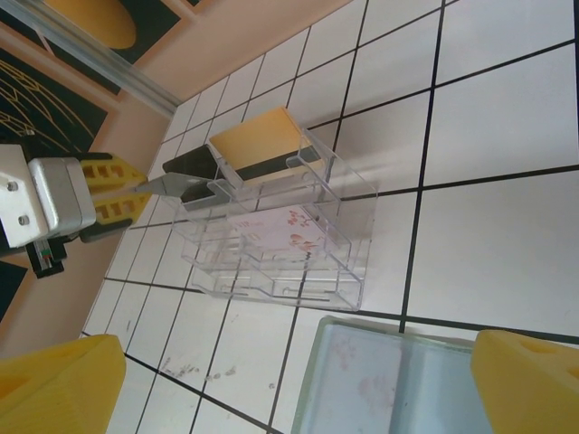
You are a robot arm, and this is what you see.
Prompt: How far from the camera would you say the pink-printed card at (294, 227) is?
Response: Approximately 27.4 cm.

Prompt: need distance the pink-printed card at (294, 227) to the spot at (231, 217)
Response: Approximately 6.1 cm.

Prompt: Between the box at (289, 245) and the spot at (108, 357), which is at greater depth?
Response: The box at (289, 245).

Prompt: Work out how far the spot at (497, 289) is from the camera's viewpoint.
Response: Approximately 21.1 cm.

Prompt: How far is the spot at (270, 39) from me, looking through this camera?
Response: Approximately 58.1 cm.

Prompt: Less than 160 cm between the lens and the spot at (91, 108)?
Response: Yes.

